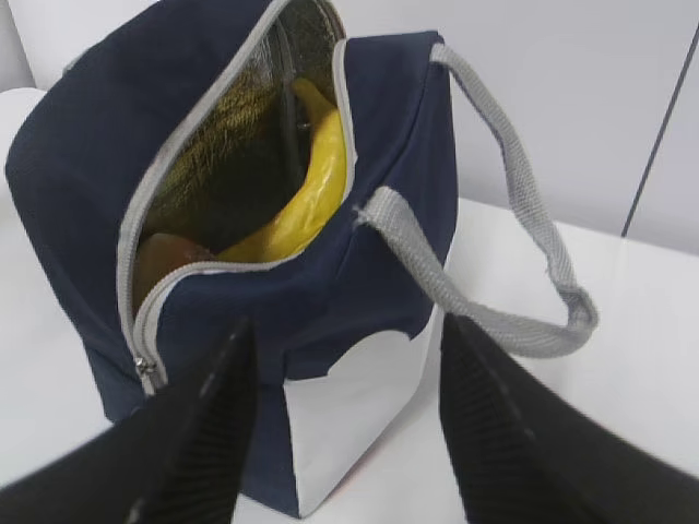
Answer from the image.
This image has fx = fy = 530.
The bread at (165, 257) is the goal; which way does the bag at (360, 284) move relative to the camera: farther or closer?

farther

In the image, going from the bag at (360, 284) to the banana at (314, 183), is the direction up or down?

up

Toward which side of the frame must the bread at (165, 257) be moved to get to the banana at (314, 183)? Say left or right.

right

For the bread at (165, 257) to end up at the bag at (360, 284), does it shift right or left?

right

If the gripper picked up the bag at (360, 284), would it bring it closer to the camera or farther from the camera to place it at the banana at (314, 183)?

farther

